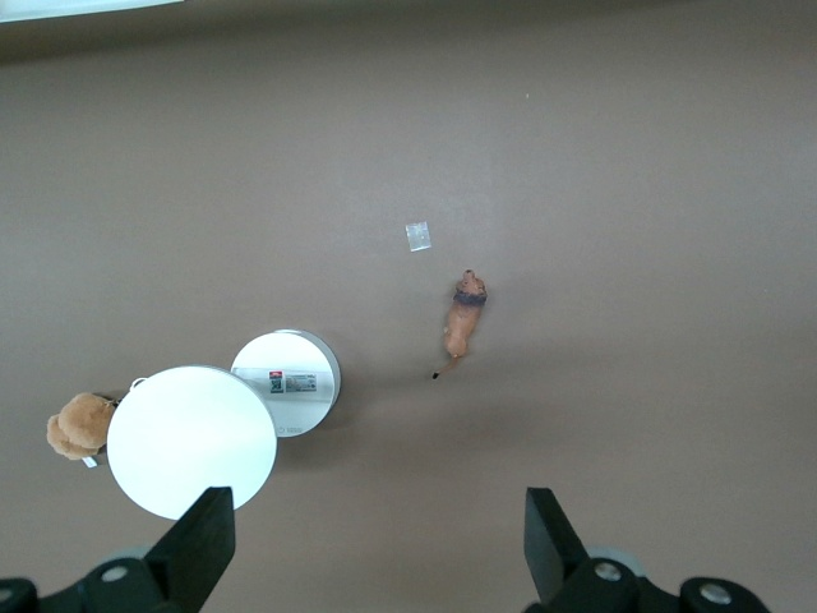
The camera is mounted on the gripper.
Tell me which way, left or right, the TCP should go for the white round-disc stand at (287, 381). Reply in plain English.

For alignment with the white round-disc stand at (287, 381), the direction of travel is left.

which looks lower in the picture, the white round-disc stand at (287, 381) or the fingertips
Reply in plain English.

The fingertips are lower in the picture.

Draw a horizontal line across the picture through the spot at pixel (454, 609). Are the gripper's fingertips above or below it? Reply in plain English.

In the picture, the gripper's fingertips are above the spot at pixel (454, 609).

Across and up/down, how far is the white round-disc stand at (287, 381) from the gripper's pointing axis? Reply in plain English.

The alignment correction needed for the white round-disc stand at (287, 381) in the gripper frame is 0.13 meters left and 0.05 meters down.

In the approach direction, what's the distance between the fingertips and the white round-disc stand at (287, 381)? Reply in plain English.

The approach-axis offset between the TCP and the white round-disc stand at (287, 381) is 0.38 meters.

